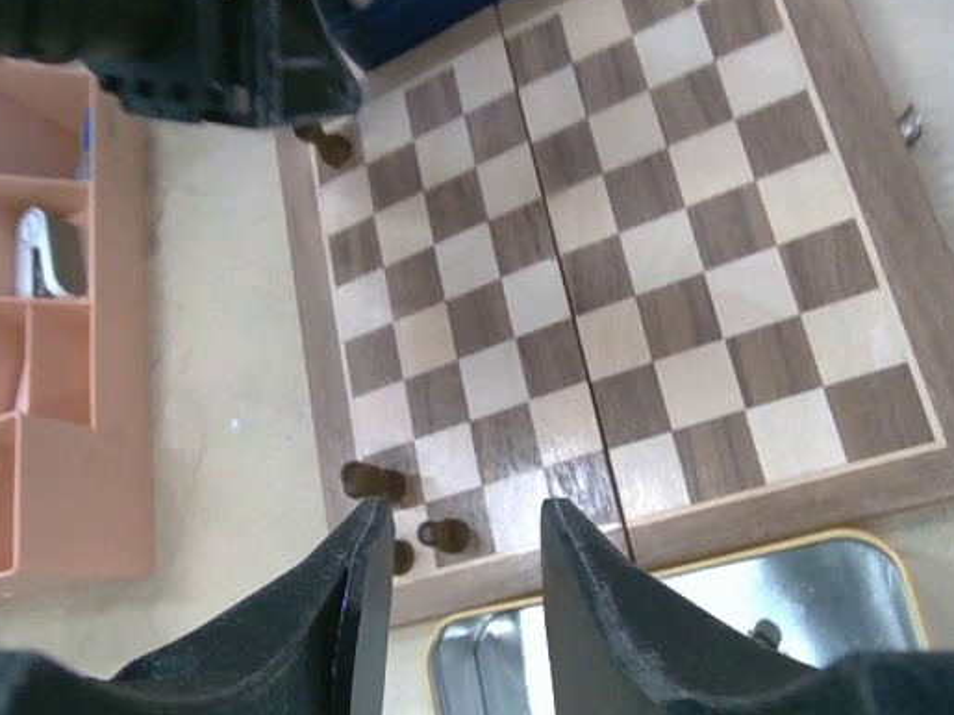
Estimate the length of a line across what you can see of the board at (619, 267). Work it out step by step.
Actual span: about 28.4 cm
Edges: (307, 342), (922, 196)
Span in pixels = sqrt((922 - 307)^2 + (342 - 196)^2) = 632 px
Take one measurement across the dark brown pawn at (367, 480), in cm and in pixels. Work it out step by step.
Actual span: about 3.0 cm
Edges: (340, 478), (405, 484)
Span in pixels = sqrt((405 - 340)^2 + (484 - 478)^2) = 65 px
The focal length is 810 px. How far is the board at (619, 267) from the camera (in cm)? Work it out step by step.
Distance = focal length * actual span / span in pixels = 810 * 28.4 / 632 = 36.4 cm
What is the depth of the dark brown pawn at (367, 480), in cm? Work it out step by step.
Distance = focal length * actual span / span in pixels = 810 * 3.0 / 65 = 37.4 cm
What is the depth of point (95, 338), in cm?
46.9
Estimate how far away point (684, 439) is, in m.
0.324
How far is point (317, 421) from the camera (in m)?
0.408
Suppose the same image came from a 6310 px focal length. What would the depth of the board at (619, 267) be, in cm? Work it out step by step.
Distance = focal length * actual span / span in pixels = 6310 * 28.4 / 632 = 283.6 cm
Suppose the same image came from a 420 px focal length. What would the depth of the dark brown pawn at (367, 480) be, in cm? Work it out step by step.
Distance = focal length * actual span / span in pixels = 420 * 3.0 / 65 = 19.4 cm
